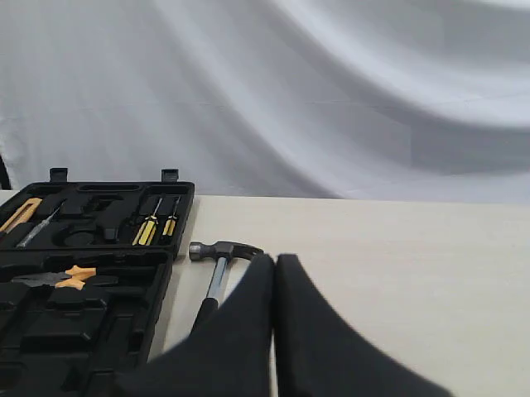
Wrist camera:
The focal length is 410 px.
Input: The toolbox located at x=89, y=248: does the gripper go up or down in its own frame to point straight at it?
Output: down
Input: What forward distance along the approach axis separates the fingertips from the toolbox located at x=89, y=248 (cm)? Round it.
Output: 34
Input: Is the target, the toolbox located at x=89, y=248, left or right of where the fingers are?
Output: left
